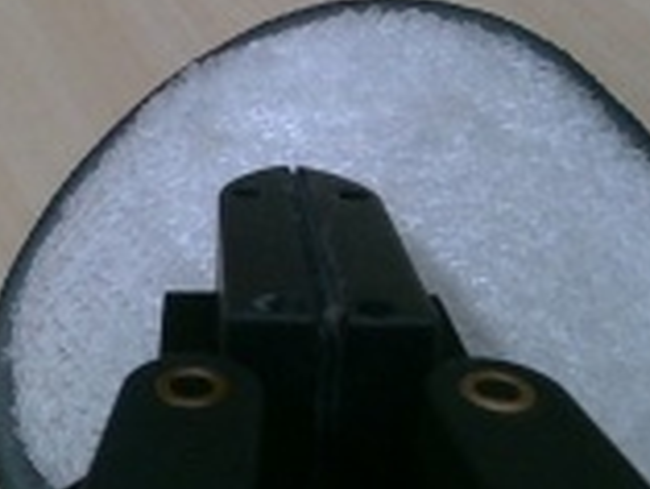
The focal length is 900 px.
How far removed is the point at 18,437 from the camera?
4.81 inches

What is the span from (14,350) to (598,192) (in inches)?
3.55

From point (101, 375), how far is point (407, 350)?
0.178 ft

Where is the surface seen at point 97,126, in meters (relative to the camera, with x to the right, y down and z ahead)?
(-0.038, -0.020, 0.146)

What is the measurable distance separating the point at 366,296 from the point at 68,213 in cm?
7.2

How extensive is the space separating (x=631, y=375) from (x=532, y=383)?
6.0 cm

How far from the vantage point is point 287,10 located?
0.156 metres

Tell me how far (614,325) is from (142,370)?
3.18 inches

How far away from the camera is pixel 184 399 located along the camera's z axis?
0.070 m

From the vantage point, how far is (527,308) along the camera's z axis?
5.26 inches

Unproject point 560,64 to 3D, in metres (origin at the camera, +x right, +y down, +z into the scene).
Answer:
(0.038, -0.030, 0.151)

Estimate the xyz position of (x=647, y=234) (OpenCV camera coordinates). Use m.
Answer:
(0.046, -0.002, 0.139)

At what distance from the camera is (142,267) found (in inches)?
4.86

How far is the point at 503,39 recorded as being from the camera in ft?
0.502

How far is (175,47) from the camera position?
15.2cm

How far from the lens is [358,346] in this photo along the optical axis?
0.078 m

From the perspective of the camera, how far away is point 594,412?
12.8 cm
